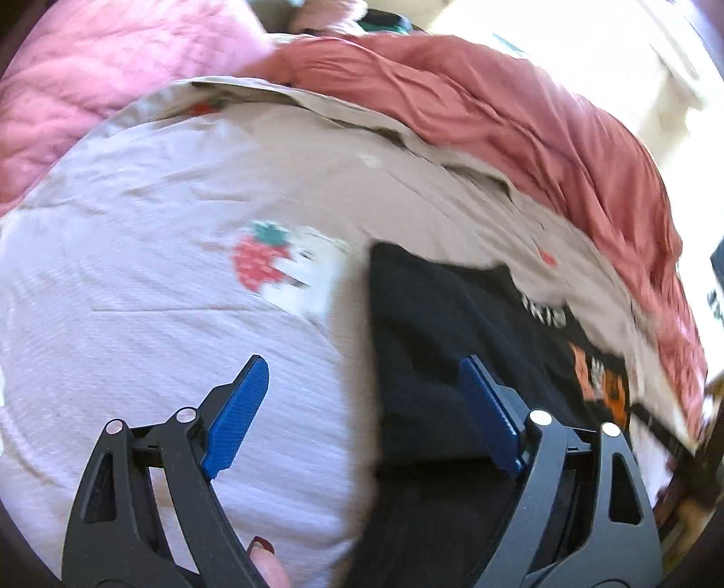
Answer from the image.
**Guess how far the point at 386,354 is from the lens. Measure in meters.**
0.164

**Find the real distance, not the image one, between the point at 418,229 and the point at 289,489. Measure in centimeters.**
26.4

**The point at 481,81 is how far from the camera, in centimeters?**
42.2

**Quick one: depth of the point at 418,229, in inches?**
11.5

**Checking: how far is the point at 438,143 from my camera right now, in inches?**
17.6

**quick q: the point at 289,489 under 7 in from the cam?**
yes

